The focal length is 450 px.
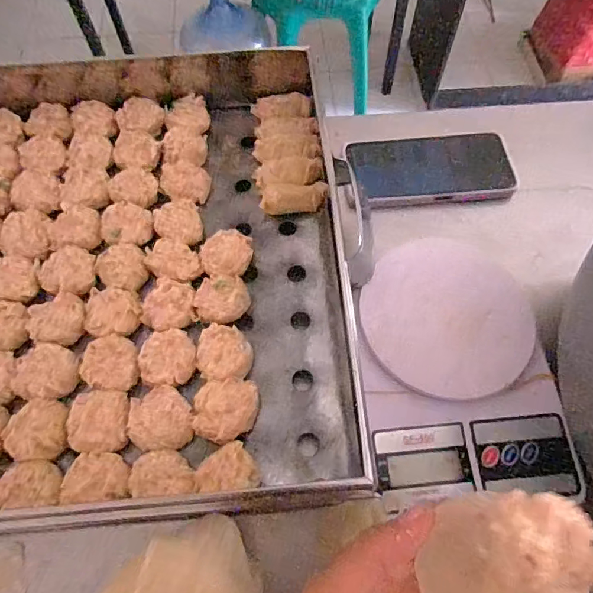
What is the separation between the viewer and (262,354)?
14.22 inches

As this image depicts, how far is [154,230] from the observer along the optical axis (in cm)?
39.8

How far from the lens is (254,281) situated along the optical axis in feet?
1.284

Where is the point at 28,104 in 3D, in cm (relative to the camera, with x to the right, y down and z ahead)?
(-27.6, -19.8, 46.3)

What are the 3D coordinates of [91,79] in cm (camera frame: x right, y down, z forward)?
(-21.0, -22.2, 46.0)

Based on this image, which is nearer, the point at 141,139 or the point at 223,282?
the point at 223,282

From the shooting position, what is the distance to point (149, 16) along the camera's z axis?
80.24 inches

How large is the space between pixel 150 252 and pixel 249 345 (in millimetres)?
123

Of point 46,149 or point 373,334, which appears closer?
point 373,334

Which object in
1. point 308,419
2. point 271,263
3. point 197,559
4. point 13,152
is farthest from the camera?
point 13,152

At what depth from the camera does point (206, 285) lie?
36.9 cm

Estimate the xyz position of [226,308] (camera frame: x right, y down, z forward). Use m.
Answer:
(-0.055, 0.009, 0.359)

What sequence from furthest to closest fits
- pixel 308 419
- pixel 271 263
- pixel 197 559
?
pixel 271 263, pixel 308 419, pixel 197 559

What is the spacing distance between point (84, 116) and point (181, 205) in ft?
0.489

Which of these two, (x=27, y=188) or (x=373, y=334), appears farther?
(x=27, y=188)

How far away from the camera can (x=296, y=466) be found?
1.060 ft

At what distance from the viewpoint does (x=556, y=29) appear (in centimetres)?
153.2

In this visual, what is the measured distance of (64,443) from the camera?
0.318 m

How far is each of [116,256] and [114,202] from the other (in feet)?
0.195

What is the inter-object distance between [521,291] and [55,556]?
0.401 m

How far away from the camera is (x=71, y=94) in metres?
0.462

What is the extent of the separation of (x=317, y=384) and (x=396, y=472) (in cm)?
8.3

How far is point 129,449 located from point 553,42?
1.886 meters
